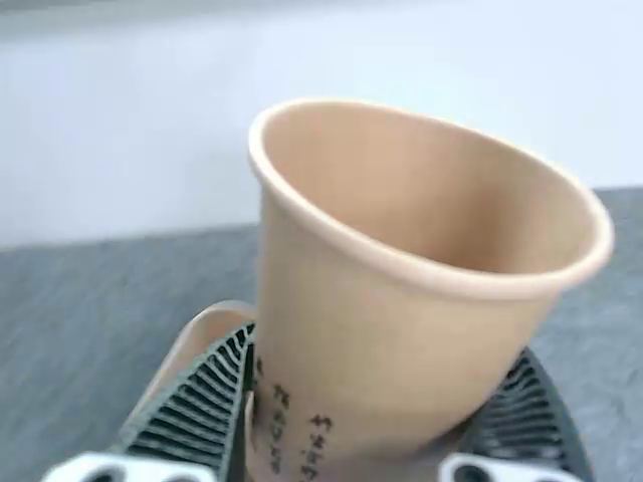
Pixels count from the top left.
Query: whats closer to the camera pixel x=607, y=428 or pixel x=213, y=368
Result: pixel x=213, y=368
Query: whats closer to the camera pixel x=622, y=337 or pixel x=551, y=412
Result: pixel x=551, y=412
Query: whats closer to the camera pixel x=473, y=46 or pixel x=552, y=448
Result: pixel x=552, y=448
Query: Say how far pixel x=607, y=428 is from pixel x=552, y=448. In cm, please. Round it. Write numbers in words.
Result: twenty-seven centimetres
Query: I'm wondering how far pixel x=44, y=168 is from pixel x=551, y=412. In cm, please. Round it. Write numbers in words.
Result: forty-seven centimetres
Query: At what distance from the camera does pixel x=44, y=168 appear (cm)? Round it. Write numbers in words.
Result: forty-two centimetres
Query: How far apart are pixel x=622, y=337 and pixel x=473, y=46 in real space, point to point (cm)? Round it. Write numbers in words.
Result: twenty-five centimetres
